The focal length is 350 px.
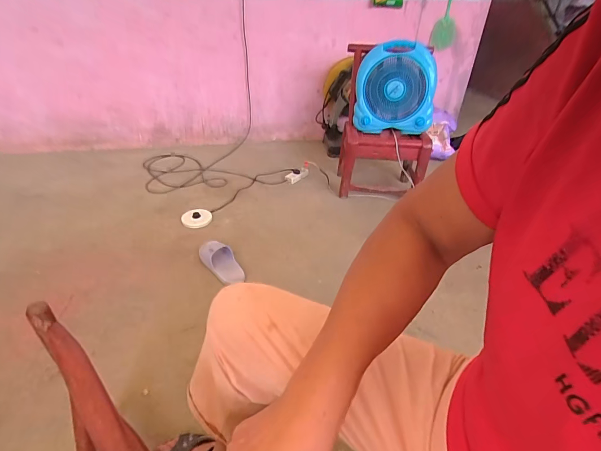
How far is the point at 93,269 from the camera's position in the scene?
1.210m

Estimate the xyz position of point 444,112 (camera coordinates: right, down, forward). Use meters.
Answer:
(1.026, -0.804, 2.470)

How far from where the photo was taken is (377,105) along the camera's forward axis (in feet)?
5.372

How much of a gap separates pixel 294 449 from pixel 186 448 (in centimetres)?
59.4

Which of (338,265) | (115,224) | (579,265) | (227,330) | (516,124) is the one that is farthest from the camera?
(115,224)

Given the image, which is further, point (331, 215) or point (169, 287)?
point (331, 215)

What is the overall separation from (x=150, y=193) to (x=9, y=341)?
0.821m

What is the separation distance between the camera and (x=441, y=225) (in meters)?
0.322

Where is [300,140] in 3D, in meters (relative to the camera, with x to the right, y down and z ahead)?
(0.002, -0.556, 2.266)

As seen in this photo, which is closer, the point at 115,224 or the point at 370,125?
the point at 115,224

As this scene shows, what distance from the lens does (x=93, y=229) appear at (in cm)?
136.9

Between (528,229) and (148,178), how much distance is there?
5.879 feet

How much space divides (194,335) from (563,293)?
3.062ft

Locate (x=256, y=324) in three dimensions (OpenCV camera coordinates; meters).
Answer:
(-0.059, 0.132, 0.465)

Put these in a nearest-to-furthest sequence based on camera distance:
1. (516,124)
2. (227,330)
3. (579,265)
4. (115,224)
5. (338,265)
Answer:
(579,265)
(516,124)
(227,330)
(338,265)
(115,224)

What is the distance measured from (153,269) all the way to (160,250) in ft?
0.375

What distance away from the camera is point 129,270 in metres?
1.205

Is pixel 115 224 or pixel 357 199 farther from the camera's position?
pixel 357 199

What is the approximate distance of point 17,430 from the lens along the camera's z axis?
771mm

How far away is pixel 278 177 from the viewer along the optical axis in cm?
180.9

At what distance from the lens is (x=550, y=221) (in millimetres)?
218

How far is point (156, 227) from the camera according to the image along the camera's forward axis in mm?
1417

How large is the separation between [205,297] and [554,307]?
100.9 centimetres
